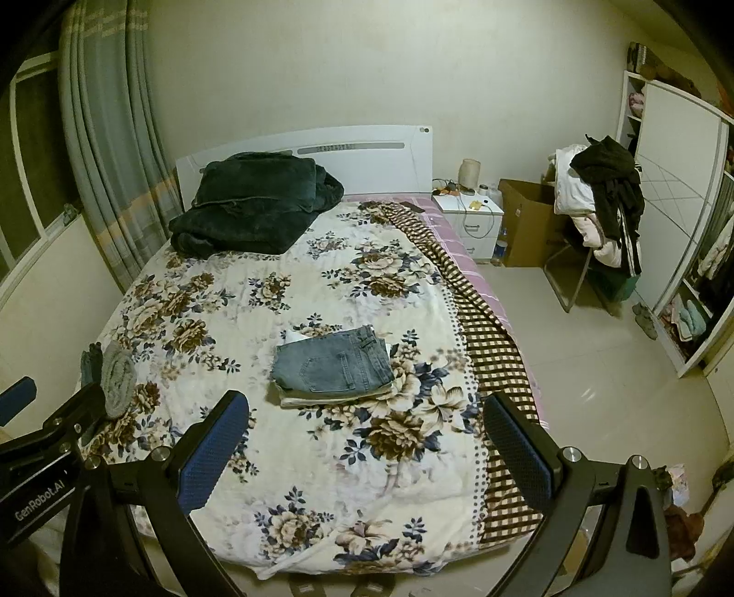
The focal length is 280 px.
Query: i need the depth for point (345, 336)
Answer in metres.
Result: Approx. 0.88 m
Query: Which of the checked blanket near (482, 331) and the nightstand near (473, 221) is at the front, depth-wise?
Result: The checked blanket
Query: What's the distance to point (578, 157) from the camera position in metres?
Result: Approx. 1.24 m
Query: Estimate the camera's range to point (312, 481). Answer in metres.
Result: Approx. 0.65 m
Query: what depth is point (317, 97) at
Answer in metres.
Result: Approx. 1.50 m
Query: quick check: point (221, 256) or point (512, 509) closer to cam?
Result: Point (512, 509)
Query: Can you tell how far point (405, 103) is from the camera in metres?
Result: Approx. 1.56 m
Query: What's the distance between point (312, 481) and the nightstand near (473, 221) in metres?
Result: Approx. 1.86 m
